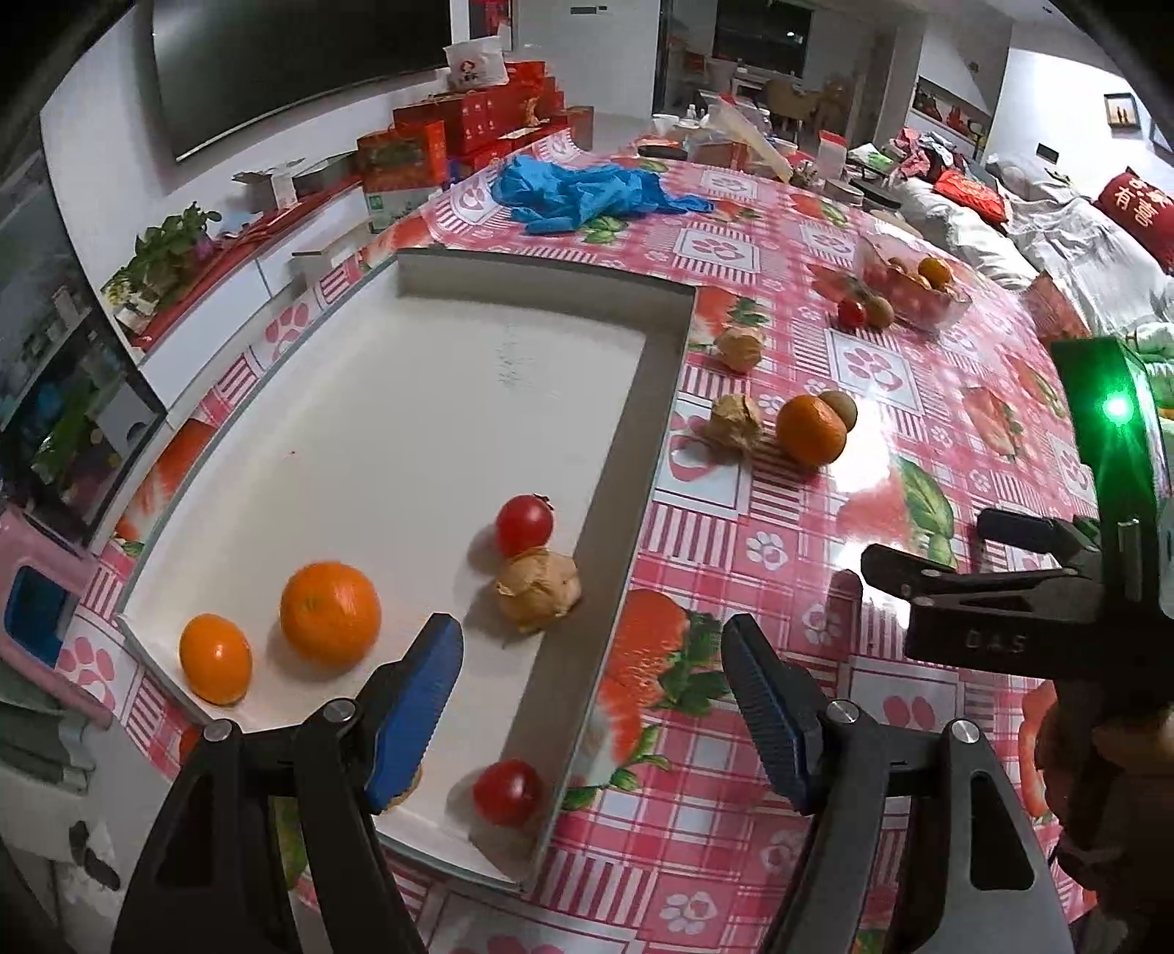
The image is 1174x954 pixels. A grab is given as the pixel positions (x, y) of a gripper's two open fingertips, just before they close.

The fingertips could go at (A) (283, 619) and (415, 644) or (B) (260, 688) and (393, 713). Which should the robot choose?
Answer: A

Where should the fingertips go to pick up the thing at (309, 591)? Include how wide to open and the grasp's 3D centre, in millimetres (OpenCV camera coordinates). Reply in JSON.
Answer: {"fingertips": [[306, 689], [387, 562]], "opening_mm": 62, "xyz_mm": [-94, 47, 150]}

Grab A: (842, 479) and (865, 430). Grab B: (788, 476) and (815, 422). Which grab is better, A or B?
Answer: B

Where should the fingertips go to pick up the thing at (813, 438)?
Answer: [[751, 394], [859, 505]]

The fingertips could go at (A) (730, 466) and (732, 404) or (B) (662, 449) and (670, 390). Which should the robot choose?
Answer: A

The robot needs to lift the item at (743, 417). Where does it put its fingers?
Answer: [[701, 387], [745, 490]]

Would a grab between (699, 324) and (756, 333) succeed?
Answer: No

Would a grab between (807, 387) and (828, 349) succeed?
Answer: No

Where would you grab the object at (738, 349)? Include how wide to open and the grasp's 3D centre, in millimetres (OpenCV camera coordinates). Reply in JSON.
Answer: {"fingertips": [[711, 357], [765, 353]], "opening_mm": 39, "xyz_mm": [87, -87, 248]}

